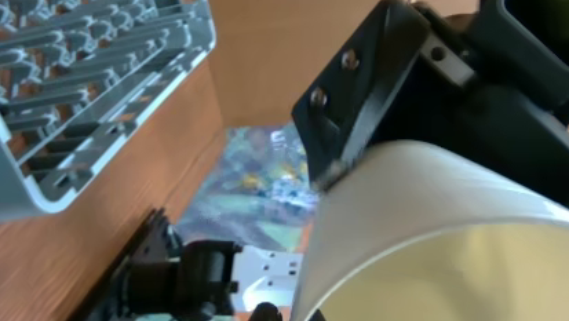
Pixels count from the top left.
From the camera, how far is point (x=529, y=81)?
17.6 cm

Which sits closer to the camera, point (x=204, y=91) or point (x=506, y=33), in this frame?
point (x=506, y=33)

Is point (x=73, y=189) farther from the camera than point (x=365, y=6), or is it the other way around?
point (x=365, y=6)

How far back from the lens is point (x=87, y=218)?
53.0 cm

